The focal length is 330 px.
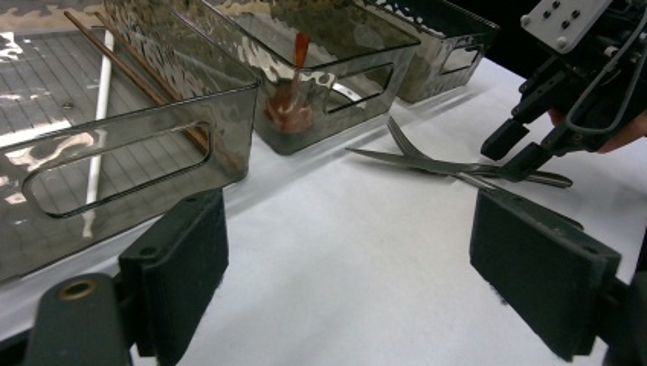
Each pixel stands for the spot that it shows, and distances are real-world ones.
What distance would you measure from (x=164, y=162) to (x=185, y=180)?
1.87 inches

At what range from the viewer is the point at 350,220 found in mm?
234

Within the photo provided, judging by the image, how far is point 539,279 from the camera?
0.246ft

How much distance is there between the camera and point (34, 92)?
251mm

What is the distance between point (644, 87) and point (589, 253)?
23.7cm

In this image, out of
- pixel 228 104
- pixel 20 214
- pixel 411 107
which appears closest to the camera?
pixel 20 214

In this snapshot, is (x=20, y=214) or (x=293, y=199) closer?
(x=20, y=214)

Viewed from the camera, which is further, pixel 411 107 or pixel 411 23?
pixel 411 107

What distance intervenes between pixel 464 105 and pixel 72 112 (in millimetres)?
395

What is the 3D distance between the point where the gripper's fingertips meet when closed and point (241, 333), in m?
0.099

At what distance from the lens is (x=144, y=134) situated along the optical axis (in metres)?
0.156

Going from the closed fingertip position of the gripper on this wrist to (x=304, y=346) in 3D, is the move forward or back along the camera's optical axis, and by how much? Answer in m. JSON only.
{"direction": "forward", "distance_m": 0.054}

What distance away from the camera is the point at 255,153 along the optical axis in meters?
0.260

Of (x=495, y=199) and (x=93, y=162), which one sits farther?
(x=93, y=162)

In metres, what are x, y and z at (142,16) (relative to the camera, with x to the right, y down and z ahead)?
(-0.148, -0.137, 0.269)

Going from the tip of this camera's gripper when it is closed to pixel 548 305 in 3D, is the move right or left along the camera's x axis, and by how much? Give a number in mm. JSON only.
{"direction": "right", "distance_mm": 41}

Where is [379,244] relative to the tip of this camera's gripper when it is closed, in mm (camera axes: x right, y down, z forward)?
(28, 34, 111)

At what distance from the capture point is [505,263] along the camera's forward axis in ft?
0.279

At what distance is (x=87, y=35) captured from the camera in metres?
0.297

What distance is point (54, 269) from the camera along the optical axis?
0.165 meters

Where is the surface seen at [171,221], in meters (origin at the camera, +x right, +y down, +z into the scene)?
(-0.036, 0.009, 0.078)

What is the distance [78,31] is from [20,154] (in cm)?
27.5

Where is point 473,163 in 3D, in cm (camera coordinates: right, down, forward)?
(14.0, -1.8, 30.8)

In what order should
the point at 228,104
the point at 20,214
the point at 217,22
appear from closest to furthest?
the point at 20,214
the point at 228,104
the point at 217,22

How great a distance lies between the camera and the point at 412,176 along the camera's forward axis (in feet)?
0.934

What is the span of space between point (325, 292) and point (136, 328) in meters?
0.136

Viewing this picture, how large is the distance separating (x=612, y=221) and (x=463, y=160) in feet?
0.474
